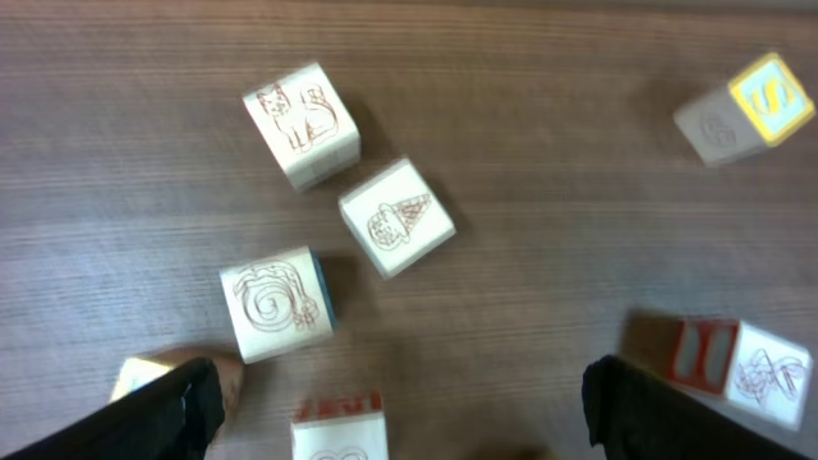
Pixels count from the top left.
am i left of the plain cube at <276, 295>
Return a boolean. false
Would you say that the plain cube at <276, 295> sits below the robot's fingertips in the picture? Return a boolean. false
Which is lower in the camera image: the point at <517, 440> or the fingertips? the point at <517, 440>
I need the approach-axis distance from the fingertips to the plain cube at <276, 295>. 42 millimetres
